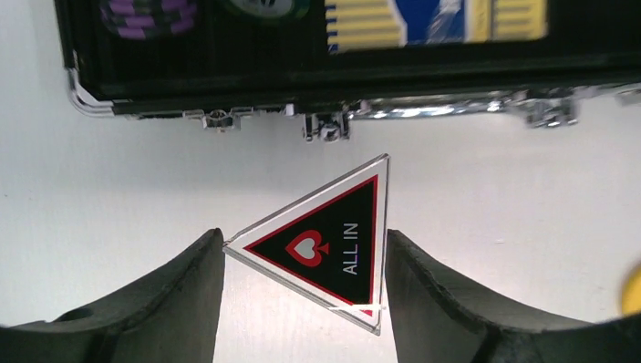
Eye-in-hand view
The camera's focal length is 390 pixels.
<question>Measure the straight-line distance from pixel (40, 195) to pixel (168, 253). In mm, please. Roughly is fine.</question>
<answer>71</answer>
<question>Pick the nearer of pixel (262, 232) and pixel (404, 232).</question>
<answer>pixel (262, 232)</answer>
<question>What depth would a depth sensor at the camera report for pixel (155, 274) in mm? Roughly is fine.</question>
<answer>98</answer>
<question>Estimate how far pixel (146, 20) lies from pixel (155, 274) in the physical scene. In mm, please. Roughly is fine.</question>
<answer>99</answer>
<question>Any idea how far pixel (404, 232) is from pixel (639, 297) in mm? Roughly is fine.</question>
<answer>137</answer>
